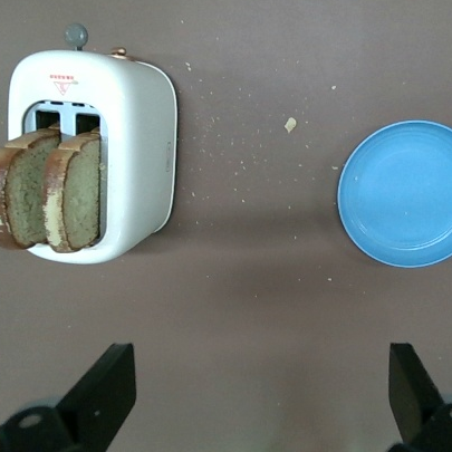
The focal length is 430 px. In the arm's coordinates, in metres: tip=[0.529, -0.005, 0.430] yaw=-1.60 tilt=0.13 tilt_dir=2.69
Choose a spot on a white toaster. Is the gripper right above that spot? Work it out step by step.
White toaster: at (116, 94)
Where the gripper would land: (299, 168)
Offset right in the picture ≈ -0.175 m
Offset up in the picture ≈ 0.102 m
Picture right, in the arm's axes = (cos(yaw), sin(yaw)) = (cos(-1.60), sin(-1.60)) = (-0.029, -1.000)
Picture up, in the arm's axes = (-sin(yaw), cos(yaw)) = (1.000, -0.029)
Move = offset right · picture right + offset up · picture up = -0.175 · (-0.029, -1.000) + 0.102 · (1.000, -0.029) = (0.107, 0.172) m
New position = tip + move = (0.529, -0.005) + (0.107, 0.172) = (0.636, 0.167) m
Length of the move = √(0.107² + 0.172²) = 0.203 m
Lined up (within 0.02 m)? 0.203 ≥ 0.02, so no
